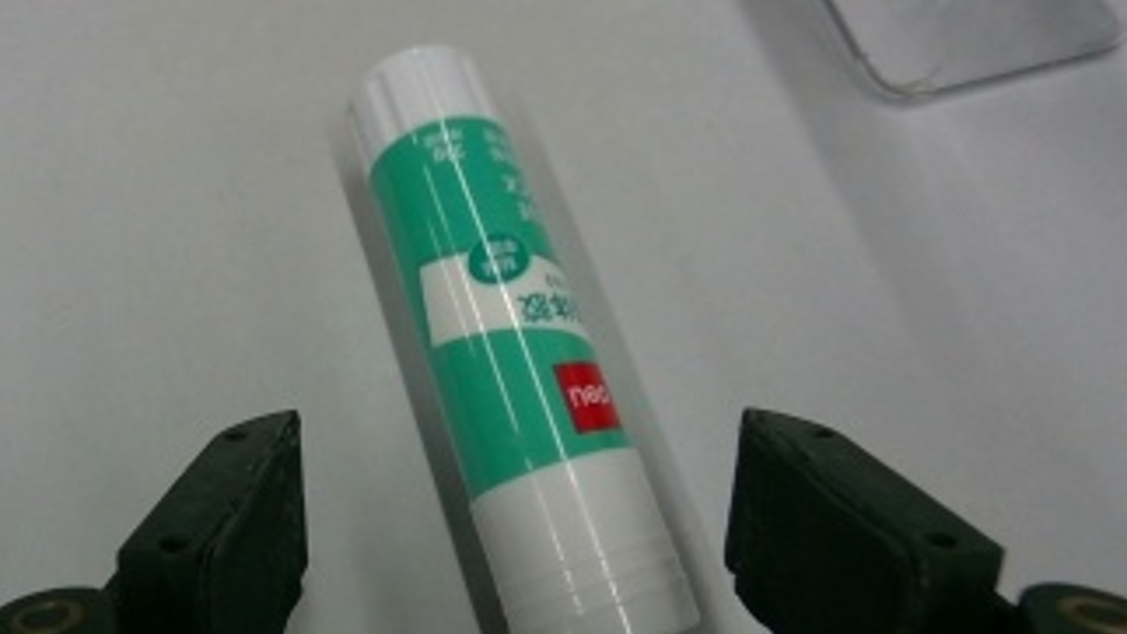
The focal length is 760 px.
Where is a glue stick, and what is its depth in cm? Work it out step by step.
Location: (509, 345)
Edges: (437, 382), (581, 327)
Size in the image = sqrt((581 - 437)^2 + (382 - 327)^2) = 154 px
True size ≈ 2.2 cm
Depth = focal length * true size / size in the image = 760 * 2.2 / 154 = 10.9 cm
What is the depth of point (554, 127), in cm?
14.7
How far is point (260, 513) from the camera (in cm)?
7.7
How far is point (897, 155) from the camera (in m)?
0.15
